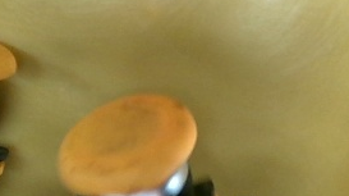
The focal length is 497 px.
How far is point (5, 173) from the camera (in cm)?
18.3
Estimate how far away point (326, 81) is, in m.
0.18
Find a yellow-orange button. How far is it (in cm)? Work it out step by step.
Location: (131, 145)
Edges: (57, 159), (197, 134)
Apparent size = sqrt((197 - 57)^2 + (159 - 134)^2) = 142 px
True size: about 4.0 cm
Depth = focal length * true size / apparent size = 497 * 4.0 / 142 = 14.0 cm
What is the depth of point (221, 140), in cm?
18.6
